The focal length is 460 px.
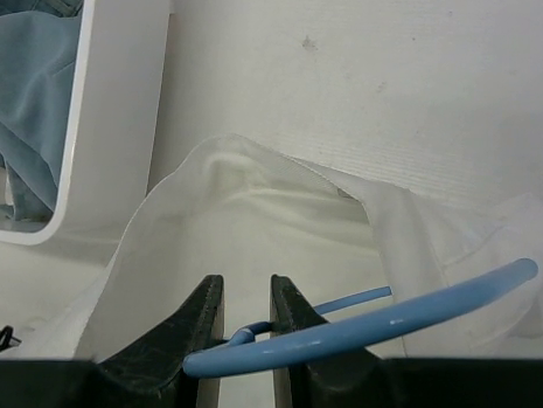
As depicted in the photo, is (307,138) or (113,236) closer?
(307,138)

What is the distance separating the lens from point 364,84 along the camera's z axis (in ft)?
1.590

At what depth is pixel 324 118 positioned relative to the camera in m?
0.496

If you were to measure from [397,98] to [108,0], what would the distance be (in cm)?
29.4

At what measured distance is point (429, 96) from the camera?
461 millimetres

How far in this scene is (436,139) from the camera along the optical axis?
1.492ft

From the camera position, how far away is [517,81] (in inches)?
17.14

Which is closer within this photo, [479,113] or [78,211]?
[78,211]

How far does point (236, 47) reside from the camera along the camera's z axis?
541mm

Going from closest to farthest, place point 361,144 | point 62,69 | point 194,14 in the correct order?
point 62,69 → point 361,144 → point 194,14

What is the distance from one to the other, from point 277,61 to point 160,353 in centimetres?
47.9

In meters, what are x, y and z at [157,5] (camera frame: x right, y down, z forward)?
(-0.130, -0.226, 0.522)

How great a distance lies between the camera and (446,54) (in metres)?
0.460

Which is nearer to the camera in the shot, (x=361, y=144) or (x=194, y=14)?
(x=361, y=144)

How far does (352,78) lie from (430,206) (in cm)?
15.5

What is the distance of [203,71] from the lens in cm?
55.2

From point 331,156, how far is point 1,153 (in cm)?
34.9

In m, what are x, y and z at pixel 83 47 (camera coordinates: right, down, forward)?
(-0.166, -0.138, 0.400)

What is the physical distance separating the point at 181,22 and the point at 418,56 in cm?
28.7

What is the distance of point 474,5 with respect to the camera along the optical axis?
1.494 feet

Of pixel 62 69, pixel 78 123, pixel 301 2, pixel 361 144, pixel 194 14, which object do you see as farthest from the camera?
pixel 194 14

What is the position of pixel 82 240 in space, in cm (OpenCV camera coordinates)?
(-24.9, 4.8, 59.0)

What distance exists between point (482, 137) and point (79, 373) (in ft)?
1.526
